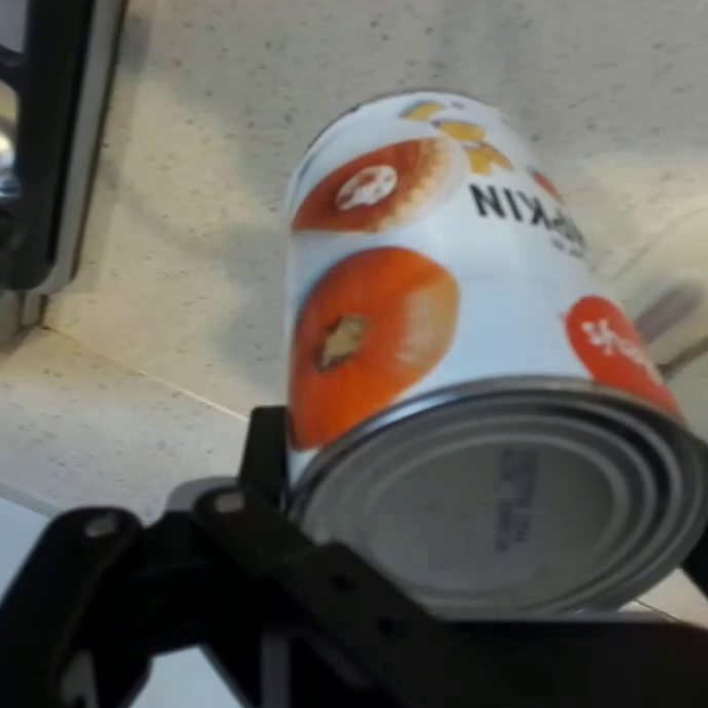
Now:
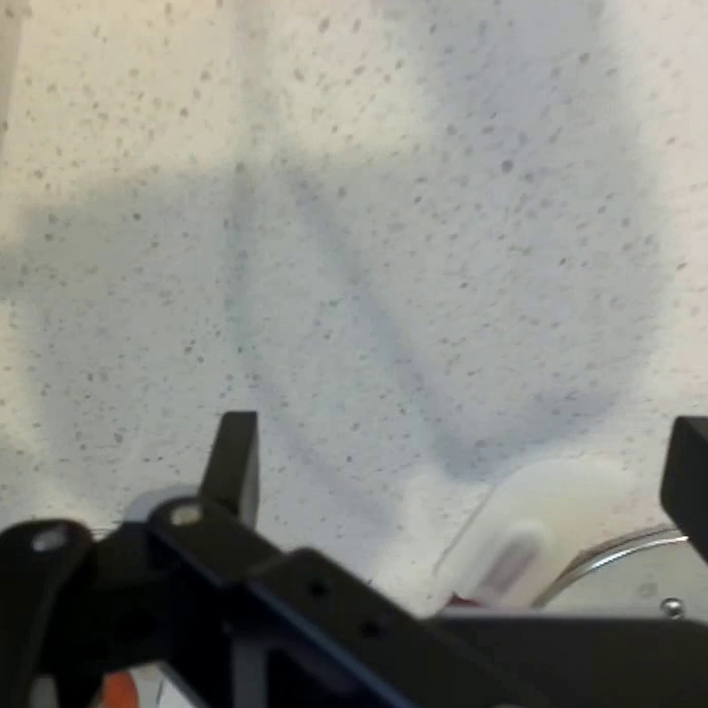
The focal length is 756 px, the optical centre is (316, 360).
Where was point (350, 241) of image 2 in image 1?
out of view
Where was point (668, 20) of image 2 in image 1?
out of view
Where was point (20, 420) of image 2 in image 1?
[193, 87]
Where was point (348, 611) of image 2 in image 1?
on the gripper
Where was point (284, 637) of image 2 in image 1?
on the gripper
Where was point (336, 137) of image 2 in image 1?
out of view
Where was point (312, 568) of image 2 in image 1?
on the gripper
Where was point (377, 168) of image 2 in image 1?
out of view
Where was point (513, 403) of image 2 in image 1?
out of view
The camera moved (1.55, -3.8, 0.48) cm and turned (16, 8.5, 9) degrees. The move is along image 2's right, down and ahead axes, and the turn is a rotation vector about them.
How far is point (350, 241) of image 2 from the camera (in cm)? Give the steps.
In image 1: out of view, so can't triangulate
Estimated depth: about 28.2 cm
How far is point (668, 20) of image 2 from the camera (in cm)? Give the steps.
In image 1: out of view, so can't triangulate
Estimated depth: about 24.2 cm
